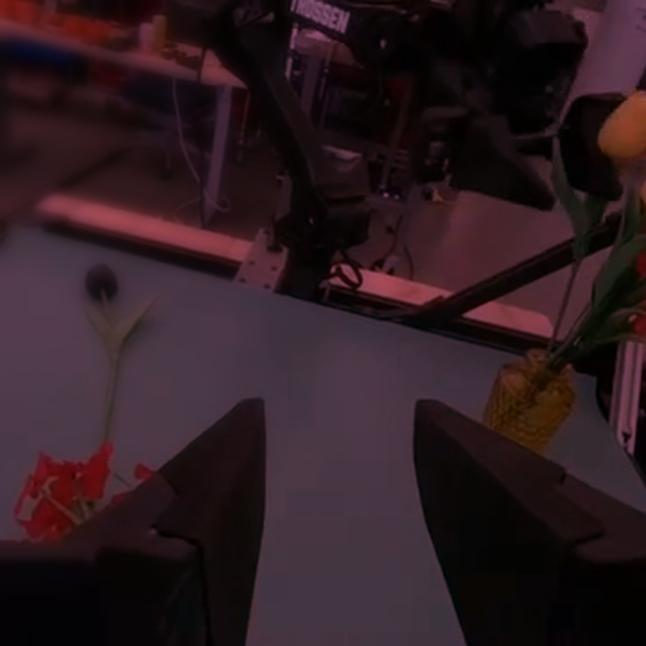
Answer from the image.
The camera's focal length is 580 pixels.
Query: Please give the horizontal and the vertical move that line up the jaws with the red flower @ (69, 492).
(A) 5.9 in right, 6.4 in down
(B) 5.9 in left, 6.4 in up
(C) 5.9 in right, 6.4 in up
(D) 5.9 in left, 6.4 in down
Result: D
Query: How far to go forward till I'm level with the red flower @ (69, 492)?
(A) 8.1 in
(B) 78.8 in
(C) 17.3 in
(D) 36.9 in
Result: A
